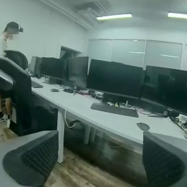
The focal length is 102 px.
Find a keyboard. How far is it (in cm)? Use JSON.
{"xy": [114, 108], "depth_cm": 92.6}
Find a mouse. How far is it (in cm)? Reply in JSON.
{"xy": [144, 127], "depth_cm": 63.1}
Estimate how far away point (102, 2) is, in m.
3.108
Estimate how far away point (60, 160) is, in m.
0.965
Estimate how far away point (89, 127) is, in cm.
139.3
